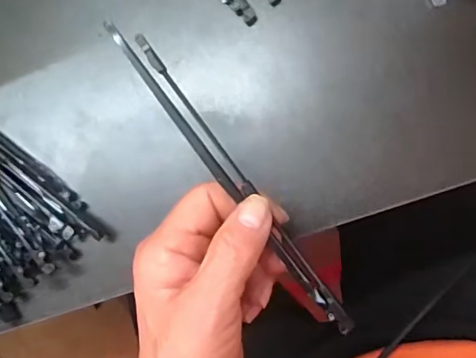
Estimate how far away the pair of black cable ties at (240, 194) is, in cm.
24.6
